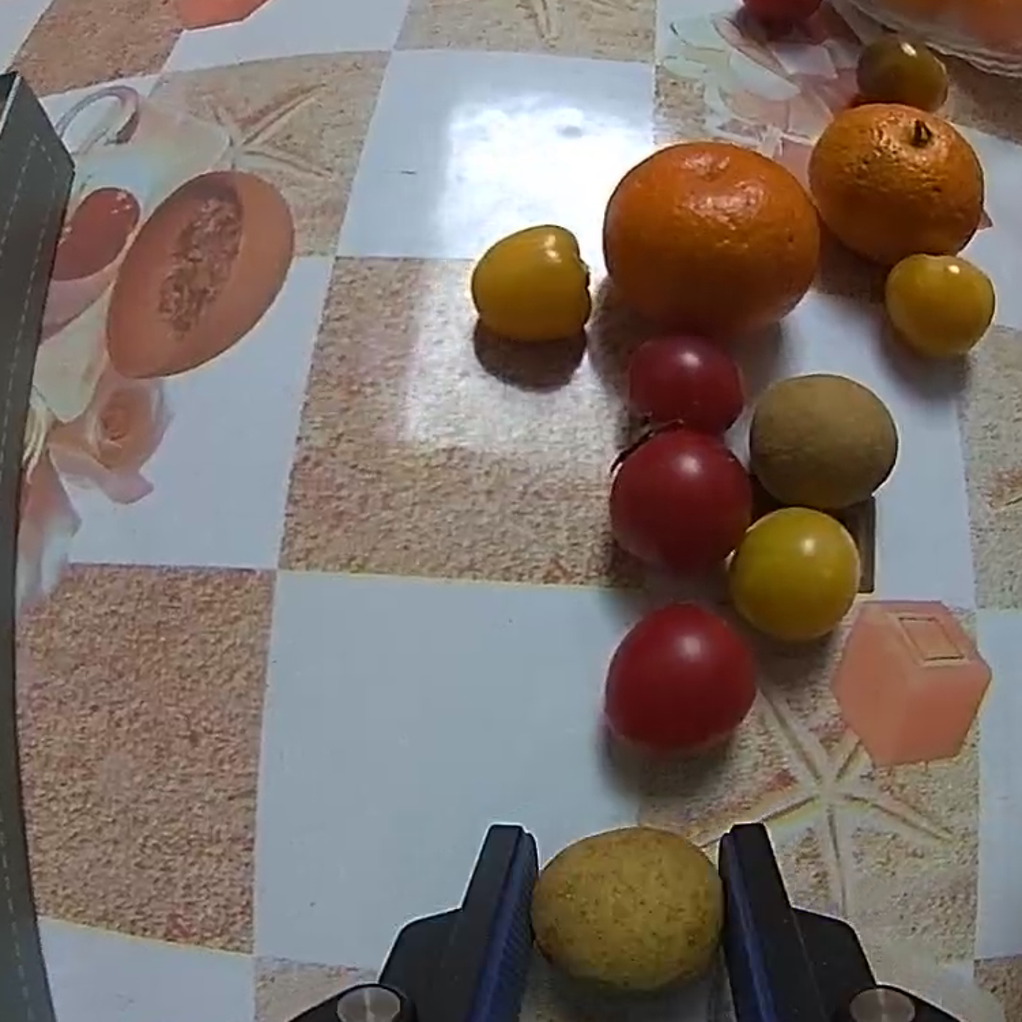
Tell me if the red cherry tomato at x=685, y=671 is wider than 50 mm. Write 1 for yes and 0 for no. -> 0
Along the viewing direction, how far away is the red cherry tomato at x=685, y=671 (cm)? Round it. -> 12
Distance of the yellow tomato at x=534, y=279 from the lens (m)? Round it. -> 0.13
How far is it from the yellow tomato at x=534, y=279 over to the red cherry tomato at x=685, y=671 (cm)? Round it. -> 7
